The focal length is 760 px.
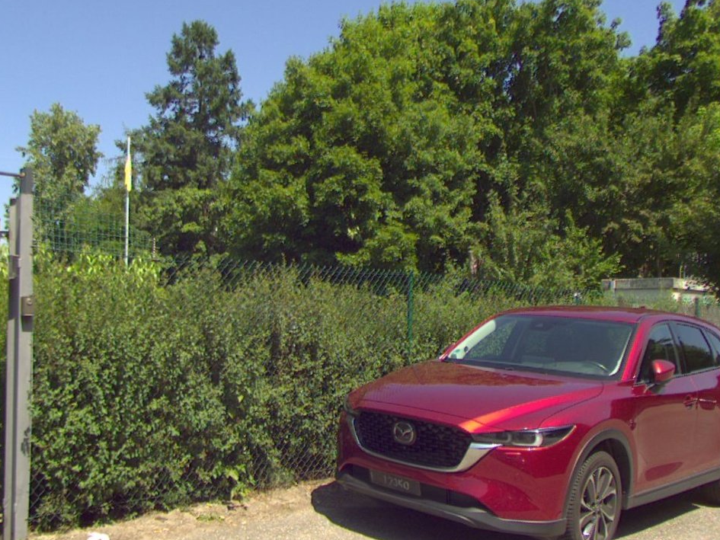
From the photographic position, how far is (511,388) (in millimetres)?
5198

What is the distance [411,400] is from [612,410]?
1.28 meters

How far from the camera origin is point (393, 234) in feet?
80.4

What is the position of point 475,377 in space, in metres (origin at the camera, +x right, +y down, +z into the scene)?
(0.79, 0.73, 5.50)

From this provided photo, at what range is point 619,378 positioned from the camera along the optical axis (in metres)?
5.71

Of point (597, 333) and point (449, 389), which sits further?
point (597, 333)

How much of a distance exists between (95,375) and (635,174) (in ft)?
75.0

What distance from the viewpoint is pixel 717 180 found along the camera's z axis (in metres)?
16.4

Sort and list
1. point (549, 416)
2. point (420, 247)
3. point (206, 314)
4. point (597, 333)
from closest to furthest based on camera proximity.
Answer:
point (549, 416) → point (206, 314) → point (597, 333) → point (420, 247)

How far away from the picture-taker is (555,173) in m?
29.5

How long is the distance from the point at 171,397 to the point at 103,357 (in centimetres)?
69

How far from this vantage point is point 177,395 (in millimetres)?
5282

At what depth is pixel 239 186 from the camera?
92.6 feet

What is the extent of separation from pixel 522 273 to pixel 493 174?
7.45 meters

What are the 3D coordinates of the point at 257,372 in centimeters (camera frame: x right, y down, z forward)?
(-77, 74, 563)

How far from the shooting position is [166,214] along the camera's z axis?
4335cm

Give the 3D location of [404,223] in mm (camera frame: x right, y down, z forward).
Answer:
(1577, -1644, 29488)

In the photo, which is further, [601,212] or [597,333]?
[601,212]

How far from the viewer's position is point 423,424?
16.7 feet

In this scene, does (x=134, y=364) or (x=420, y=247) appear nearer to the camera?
(x=134, y=364)

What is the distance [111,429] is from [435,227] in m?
21.6

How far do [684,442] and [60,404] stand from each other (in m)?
4.69

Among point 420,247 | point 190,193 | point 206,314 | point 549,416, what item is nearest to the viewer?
point 549,416
